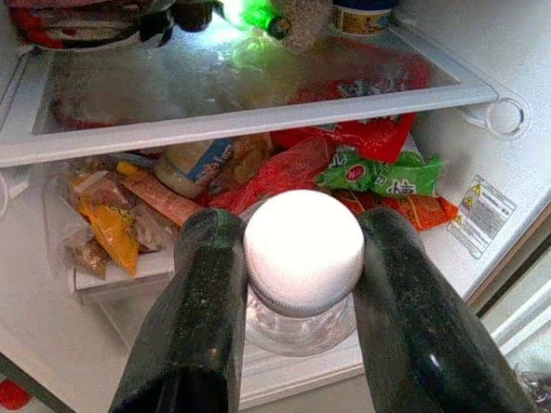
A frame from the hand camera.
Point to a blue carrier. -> I can't see the blue carrier here.
